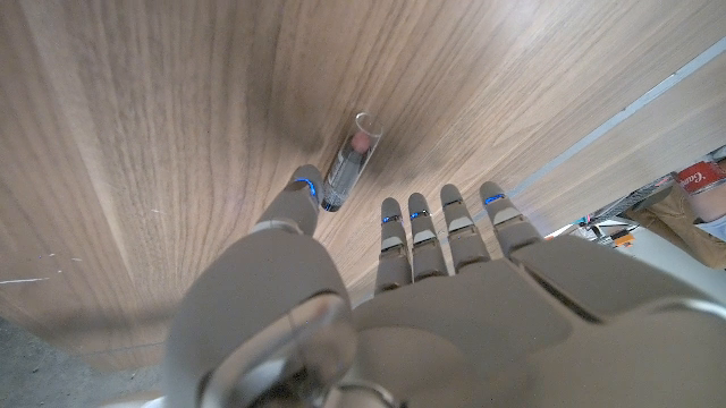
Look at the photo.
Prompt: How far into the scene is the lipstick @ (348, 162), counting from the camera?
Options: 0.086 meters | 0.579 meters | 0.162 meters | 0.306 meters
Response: 0.162 meters

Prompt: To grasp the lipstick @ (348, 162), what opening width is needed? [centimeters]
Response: 1.9 centimeters

